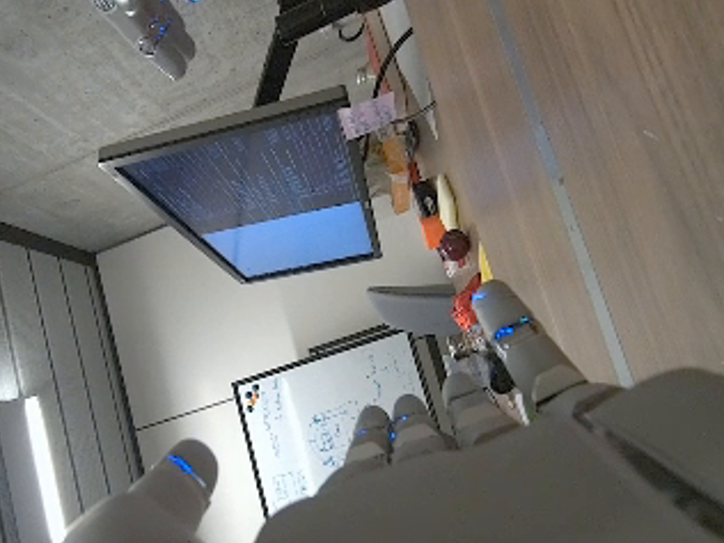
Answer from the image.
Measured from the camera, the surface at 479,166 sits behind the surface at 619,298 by 21.3 centimeters.
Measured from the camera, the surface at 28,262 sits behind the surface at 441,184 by 110.1 centimeters.
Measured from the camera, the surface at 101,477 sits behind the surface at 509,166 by 167.1 centimeters.
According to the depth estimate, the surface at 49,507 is 157.6 centimeters from the camera.
